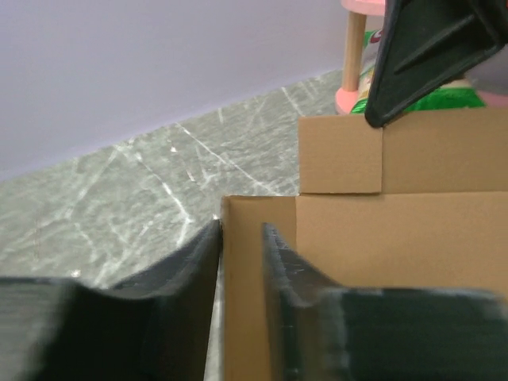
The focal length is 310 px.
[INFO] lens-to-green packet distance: 40.6 centimetres
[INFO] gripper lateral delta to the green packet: 27.3 centimetres to the right
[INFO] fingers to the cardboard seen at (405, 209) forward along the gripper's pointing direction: 5.0 centimetres
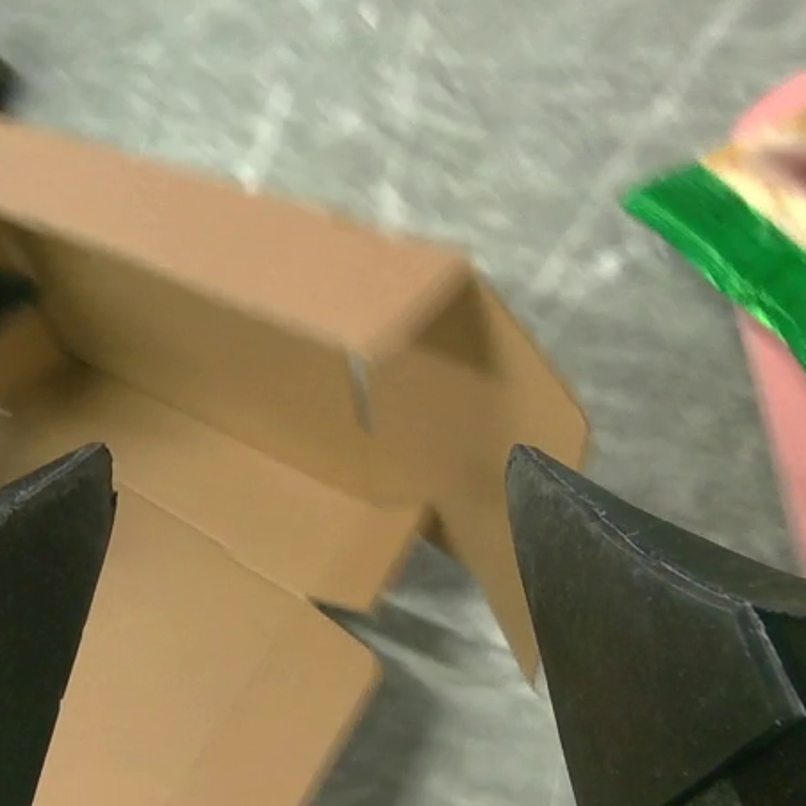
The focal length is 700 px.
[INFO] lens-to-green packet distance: 31.0 centimetres
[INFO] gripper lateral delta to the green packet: 20.3 centimetres to the right
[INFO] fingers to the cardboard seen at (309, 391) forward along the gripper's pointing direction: 12.6 centimetres
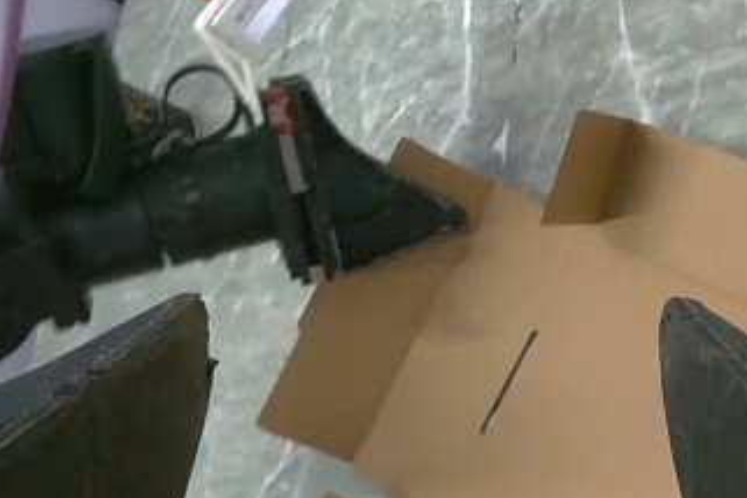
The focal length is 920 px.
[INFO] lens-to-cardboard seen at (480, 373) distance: 48.9 centimetres
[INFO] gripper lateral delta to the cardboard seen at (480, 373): 1.3 centimetres to the right
